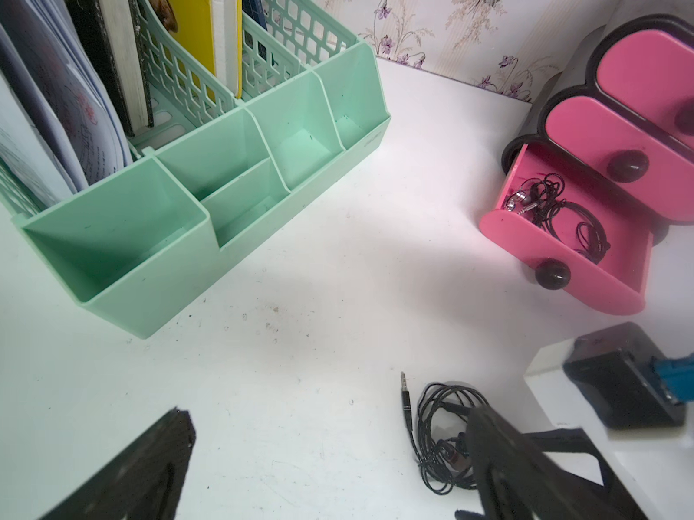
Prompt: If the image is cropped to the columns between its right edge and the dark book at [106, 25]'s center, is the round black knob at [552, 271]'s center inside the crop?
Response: Yes.

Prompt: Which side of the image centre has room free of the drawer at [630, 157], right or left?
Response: Left.

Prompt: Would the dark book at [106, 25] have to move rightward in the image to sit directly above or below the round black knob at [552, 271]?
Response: Yes.

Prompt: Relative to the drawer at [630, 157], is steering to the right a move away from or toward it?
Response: Toward.

